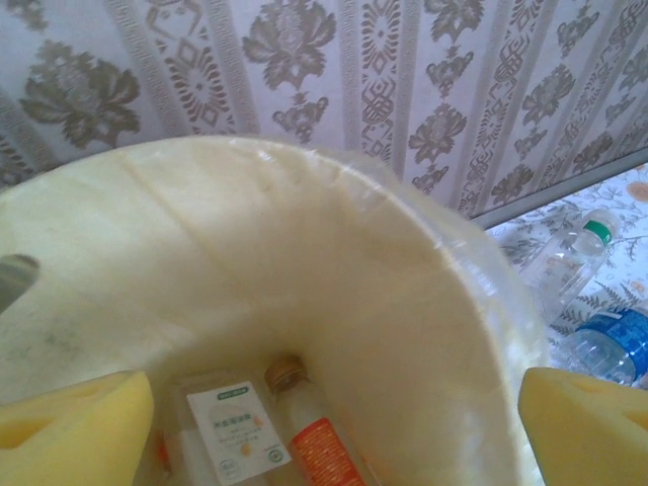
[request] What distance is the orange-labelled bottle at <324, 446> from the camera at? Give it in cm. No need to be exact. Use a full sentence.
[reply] The distance between the lens and the orange-labelled bottle at <324, 446> is 33 centimetres.
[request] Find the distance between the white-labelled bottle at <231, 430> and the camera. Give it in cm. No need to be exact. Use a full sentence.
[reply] The white-labelled bottle at <231, 430> has a depth from the camera of 32 centimetres.
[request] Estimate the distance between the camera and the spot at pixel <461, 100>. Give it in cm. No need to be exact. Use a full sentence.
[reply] Looking through the camera, the spot at pixel <461, 100> is about 39 centimetres away.
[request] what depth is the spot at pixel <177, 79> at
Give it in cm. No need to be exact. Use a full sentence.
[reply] Looking through the camera, the spot at pixel <177, 79> is about 26 centimetres away.
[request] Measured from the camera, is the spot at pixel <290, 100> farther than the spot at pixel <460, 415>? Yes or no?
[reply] yes
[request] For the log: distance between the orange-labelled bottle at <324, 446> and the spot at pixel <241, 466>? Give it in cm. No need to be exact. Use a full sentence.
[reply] The spot at pixel <241, 466> lies at a distance from the orange-labelled bottle at <324, 446> of about 7 centimetres.
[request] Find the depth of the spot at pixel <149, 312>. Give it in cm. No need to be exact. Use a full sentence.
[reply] The camera sees the spot at pixel <149, 312> at a depth of 29 centimetres.
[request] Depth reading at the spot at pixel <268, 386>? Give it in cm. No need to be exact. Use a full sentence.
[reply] The spot at pixel <268, 386> has a depth from the camera of 38 centimetres.
